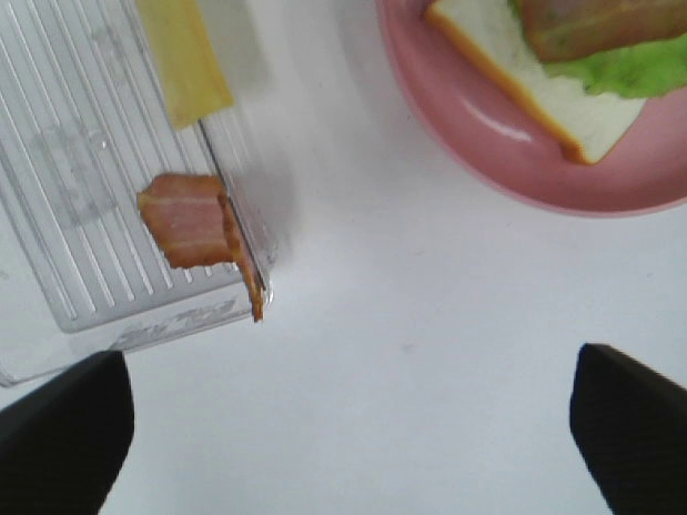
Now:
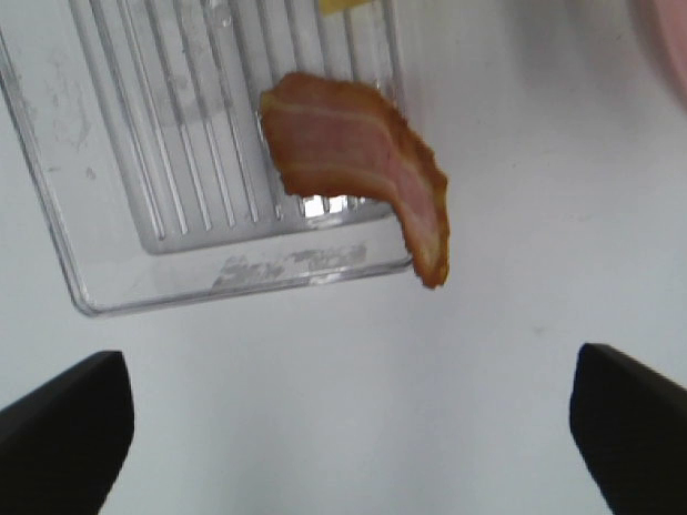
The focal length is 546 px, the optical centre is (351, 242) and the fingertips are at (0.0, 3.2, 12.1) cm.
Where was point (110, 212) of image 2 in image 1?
[27, 303]
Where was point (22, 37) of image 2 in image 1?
out of view
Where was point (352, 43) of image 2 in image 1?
[206, 147]
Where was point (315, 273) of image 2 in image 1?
[190, 326]
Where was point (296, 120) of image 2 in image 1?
[169, 210]
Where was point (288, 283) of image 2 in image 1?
[166, 337]
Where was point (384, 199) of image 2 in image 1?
[235, 259]
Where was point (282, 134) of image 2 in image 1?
[159, 222]
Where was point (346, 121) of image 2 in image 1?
[210, 205]
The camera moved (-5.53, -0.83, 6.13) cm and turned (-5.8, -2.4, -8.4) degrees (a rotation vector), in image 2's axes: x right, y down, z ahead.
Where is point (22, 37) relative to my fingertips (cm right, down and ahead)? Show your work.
Same point in image 1: out of view, so can't triangulate
Depth ≈ 22.7 cm
Right of the camera ≈ -13.5 cm
Down from the camera ≈ -8.4 cm
From the fingertips = (right, down, depth) - fingertips = (-13.5, -8.4, 22.7) - (0.0, 3.2, 12.1) = (-13.5, -11.6, 10.6) cm
Would the fingertips close on that exact spot? no
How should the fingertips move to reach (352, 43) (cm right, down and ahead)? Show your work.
Same point in image 1: (206, 147)
Lens distortion: small
Without the rotation = (206, 147) rotated by (5.8, 2.4, 8.4) degrees = (247, 71)
Shift in x = 247 - 352 = -105 px
Pixels from centre = 247 - 351 = -104 px
Depth = (focal length × move right - pixels from centre × move ahead) / shift = (546 × (-5.53) - (-104) × 6.13) / (-105) = (-3019.38 - (-637.52)) / (-105) = -2381.86 / (-105) = 22.7 cm
Right of the camera = (x - centre x) × depth / focal length = (352 - 351) × 22.7 / 546 = 0.0 cm
Down from the camera = (y - centre y) × depth / focal length = (43 - 242) × 22.7 / 546 = -8.3 cm
From the fingertips = (right, down, depth) - fingertips = (0.0, -8.3, 22.7) - (0.0, 3.2, 12.1) = (0.0, -11.5, 10.6) cm
Would the fingertips close on that exact spot? no
